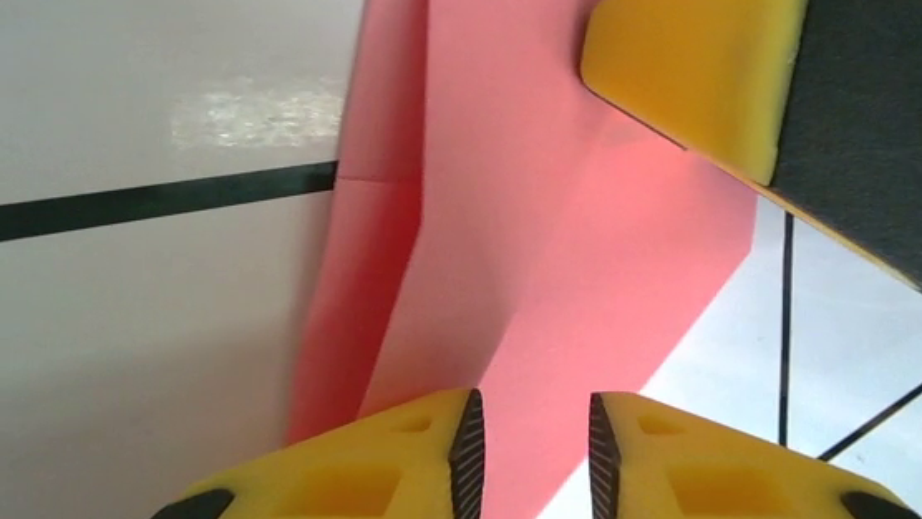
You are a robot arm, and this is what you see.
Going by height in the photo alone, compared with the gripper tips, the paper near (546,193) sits higher.
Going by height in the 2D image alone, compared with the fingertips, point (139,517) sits lower.
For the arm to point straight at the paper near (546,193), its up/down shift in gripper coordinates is 2 cm up.
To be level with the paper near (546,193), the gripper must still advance 3 cm.
